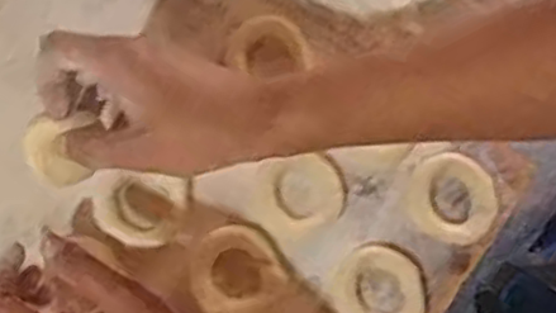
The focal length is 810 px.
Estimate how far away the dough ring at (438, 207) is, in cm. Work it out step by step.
Edge pixels: (454, 150), (454, 246)
True size ≈ 7.1 cm
Apparent size = 246 − 150 = 96 px
Depth = focal length × true size / apparent size = 810 × 7.1 / 96 = 59.9 cm
